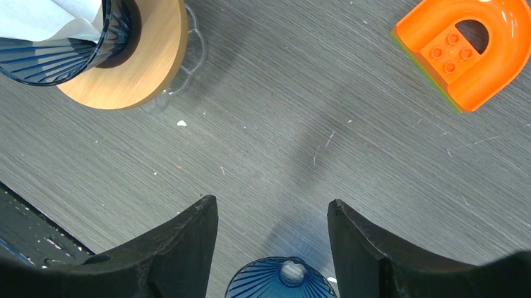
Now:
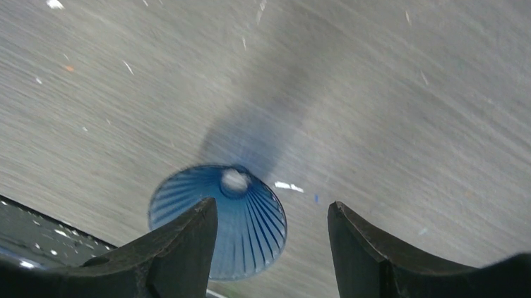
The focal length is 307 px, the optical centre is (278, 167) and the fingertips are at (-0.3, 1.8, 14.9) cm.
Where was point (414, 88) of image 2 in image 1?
[456, 207]
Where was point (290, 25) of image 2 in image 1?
[352, 150]
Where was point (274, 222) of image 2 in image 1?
out of view
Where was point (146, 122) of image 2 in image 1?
[227, 213]
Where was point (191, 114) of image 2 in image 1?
[264, 210]
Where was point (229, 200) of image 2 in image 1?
[286, 288]
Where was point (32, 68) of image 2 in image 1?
[153, 164]
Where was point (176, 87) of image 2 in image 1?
[256, 188]
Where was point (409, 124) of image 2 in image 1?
[453, 238]
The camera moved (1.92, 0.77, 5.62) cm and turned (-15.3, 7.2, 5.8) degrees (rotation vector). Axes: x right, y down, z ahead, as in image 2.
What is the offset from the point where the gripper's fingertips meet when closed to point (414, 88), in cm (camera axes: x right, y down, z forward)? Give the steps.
Match in image 1: (456, 207)
Lens distortion: small, but the point shifts too little to triangulate reliably
Estimated depth ≈ 24.7 cm
Right of the camera ≈ 11.1 cm
Down from the camera ≈ -6.5 cm
Offset = (right, down, depth) - fingertips = (11.1, -6.5, 24.7) - (-0.3, 1.8, 14.9) = (11.4, -8.3, 9.8) cm
Between the fingers? no
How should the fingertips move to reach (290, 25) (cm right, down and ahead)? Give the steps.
Match in image 1: (352, 150)
Lens distortion: small
Without the rotation = (352, 150) rotated by (15.3, -7.2, -5.8) degrees = (309, 60)
Parallax in y = 60 - 25 = 35 px
Pixels from centre = 60 - 167 = -107 px
Depth = (focal length × move down - pixels from centre × move ahead) / parallax = (307 × 0.77 - (-107) × 5.62) / 35 = (236.39 - (-601.34)) / 35 = 837.73 / 35 = 23.9 cm
Right of the camera ≈ 1.0 cm
Down from the camera ≈ -11.2 cm
Offset = (right, down, depth) - fingertips = (1.0, -11.2, 23.9) - (-0.3, 1.8, 14.9) = (1.3, -13.0, 9.0) cm
Between the fingers? no
